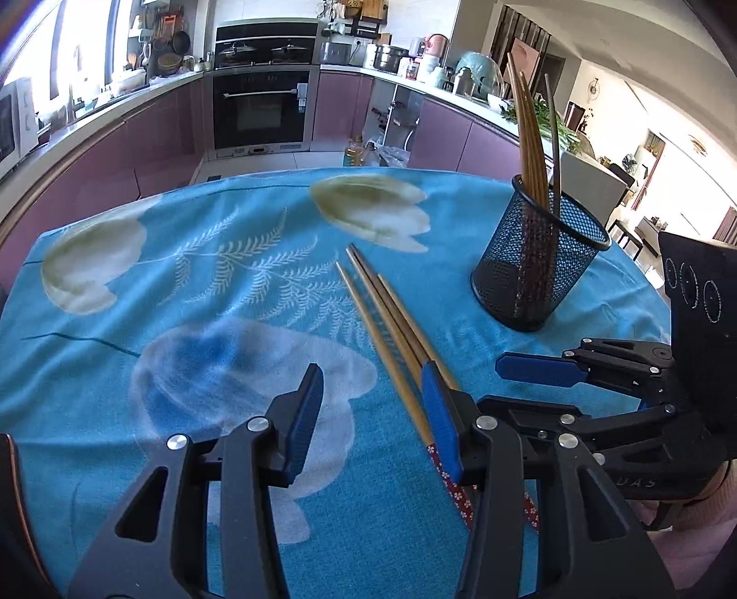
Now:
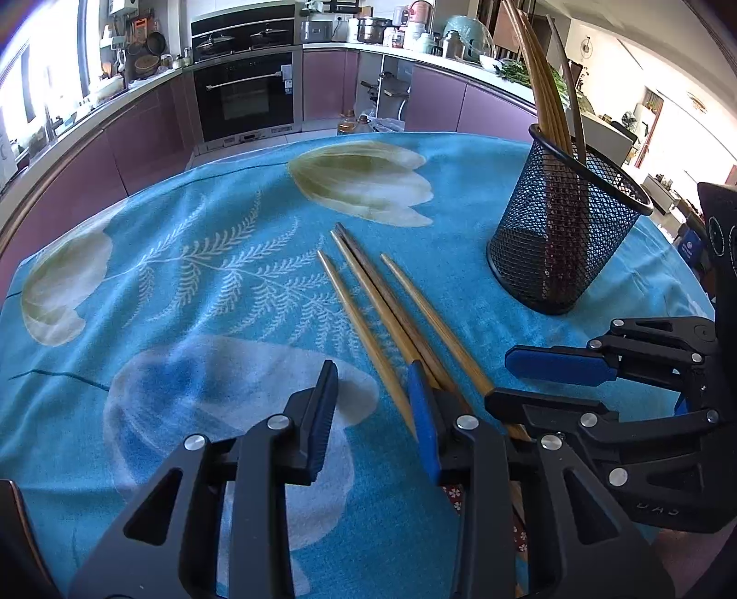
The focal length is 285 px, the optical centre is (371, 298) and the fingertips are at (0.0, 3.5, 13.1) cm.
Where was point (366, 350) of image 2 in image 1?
[369, 342]
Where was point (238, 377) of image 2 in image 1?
[265, 354]
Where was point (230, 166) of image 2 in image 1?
[259, 181]
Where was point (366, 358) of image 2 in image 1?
[369, 348]
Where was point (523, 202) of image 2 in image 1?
[504, 238]
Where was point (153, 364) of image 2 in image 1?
[188, 338]
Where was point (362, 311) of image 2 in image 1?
[370, 312]
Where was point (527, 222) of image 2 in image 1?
[506, 255]
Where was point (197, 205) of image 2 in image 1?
[231, 211]
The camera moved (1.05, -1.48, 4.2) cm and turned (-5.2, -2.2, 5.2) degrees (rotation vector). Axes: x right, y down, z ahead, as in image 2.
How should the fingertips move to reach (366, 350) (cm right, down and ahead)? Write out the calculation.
Same point in image 1: (369, 342)
Lens distortion: small
Without the rotation = (369, 342) rotated by (5.2, 2.2, -5.2) degrees = (383, 315)
Shift in y = 315 - 350 = -35 px
Pixels from centre = 315 - 298 = 17 px
Depth = (focal length · move down - pixels from centre · move ahead) / shift = (285 · (-1.48) - 17 · 4.2) / (-35) = (-421.8 - 71.4) / (-35) = -493.2 / (-35) = 14.1 cm
Right of the camera = (x - centre x) · depth / focal length = (366 - 371) · 14.1 / 285 = -0.2 cm
Down from the camera = (y - centre y) · depth / focal length = (350 - 298) · 14.1 / 285 = 2.6 cm
From the fingertips = (right, down, depth) - fingertips = (-0.2, 2.6, 14.1) - (0.0, 3.5, 13.1) = (-0.2, -0.9, 1.0) cm
Between the fingers? maybe
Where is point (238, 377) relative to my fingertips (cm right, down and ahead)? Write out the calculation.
Same point in image 1: (265, 354)
Lens distortion: too large to triangulate
Depth ≈ 12.8 cm
Right of the camera ≈ -6.7 cm
Down from the camera ≈ 4.0 cm
From the fingertips = (right, down, depth) - fingertips = (-6.7, 4.0, 12.8) - (0.0, 3.5, 13.1) = (-6.7, 0.5, -0.3) cm
Between the fingers? no
